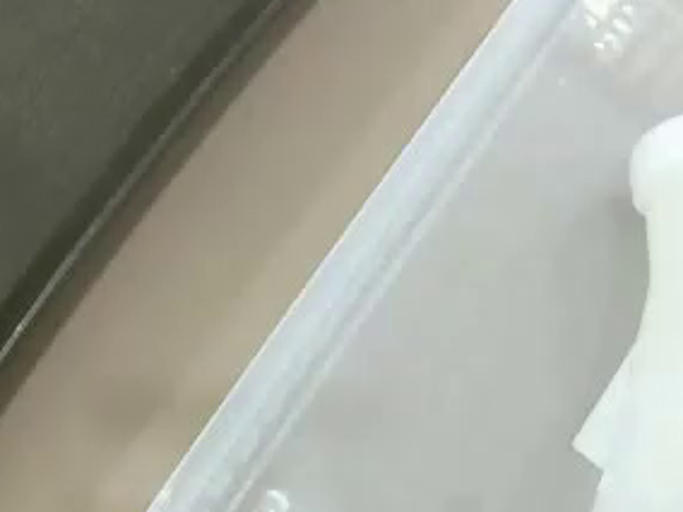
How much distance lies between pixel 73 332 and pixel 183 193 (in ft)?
0.173

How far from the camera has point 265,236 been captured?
0.258 metres

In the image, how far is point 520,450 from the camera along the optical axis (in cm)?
25.3

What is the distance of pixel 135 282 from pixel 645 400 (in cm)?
14.6

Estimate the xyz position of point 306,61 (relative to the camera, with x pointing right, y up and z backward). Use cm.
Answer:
(-1.1, 6.2, -27.3)

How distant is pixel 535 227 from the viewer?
269 millimetres

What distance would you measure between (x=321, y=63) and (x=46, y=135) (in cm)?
8.8

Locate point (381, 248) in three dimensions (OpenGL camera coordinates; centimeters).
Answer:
(0.9, 0.2, -19.1)

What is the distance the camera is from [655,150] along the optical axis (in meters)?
0.244

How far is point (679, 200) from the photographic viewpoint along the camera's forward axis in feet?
0.771

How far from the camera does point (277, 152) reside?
0.265m

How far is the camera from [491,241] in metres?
0.266

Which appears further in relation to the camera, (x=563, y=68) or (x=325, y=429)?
(x=563, y=68)

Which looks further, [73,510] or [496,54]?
[73,510]

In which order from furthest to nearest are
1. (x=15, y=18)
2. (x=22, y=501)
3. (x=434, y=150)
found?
(x=15, y=18)
(x=22, y=501)
(x=434, y=150)

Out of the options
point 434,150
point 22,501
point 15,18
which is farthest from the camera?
point 15,18

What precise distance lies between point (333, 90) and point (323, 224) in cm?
4.4

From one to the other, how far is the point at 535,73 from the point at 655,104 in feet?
0.147

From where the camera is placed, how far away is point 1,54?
259 millimetres

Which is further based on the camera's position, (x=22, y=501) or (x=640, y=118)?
(x=640, y=118)

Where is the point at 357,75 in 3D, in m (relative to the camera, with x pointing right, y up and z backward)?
(0.005, 0.058, -0.274)

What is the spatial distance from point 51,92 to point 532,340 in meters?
0.167

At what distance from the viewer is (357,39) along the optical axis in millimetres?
277
